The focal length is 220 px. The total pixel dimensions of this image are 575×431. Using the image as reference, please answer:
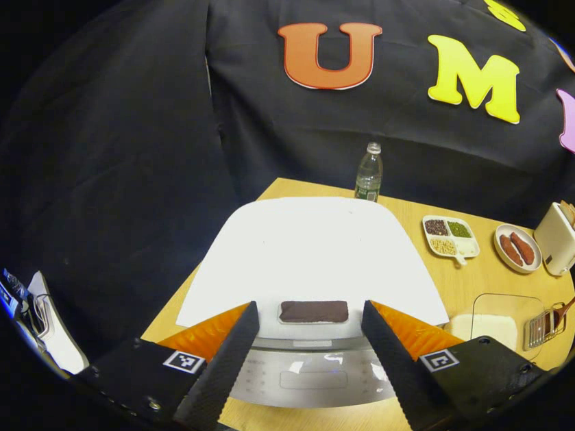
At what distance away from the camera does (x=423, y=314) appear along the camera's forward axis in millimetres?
139

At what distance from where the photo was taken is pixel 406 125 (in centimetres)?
50.9

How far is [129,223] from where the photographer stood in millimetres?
559

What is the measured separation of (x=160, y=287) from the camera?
714mm

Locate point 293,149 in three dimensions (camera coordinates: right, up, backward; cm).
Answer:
(1.6, 24.0, -67.5)

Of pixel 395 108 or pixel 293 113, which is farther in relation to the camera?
pixel 293 113

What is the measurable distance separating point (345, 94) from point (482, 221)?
1.947ft

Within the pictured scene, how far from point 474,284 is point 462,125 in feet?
1.667

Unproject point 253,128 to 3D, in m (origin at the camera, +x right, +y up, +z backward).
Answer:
(-0.123, 0.331, -0.682)

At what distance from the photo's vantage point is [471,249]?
1.216 ft

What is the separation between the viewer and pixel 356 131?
0.575 m

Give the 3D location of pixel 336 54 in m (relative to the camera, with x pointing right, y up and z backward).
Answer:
(0.117, 0.527, -0.454)

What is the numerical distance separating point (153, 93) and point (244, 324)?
2.283ft

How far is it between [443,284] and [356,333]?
31.5 centimetres

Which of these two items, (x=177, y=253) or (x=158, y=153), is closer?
(x=158, y=153)

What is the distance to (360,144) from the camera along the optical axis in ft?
1.947

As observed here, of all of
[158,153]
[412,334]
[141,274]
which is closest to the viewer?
[412,334]

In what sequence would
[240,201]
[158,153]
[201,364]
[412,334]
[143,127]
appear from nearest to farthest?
[201,364], [412,334], [143,127], [158,153], [240,201]

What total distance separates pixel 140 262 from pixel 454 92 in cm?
116.5

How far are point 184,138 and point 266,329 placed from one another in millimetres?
675

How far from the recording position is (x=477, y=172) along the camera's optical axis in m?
0.485

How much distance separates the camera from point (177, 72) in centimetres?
47.0

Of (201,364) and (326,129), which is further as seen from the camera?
(326,129)
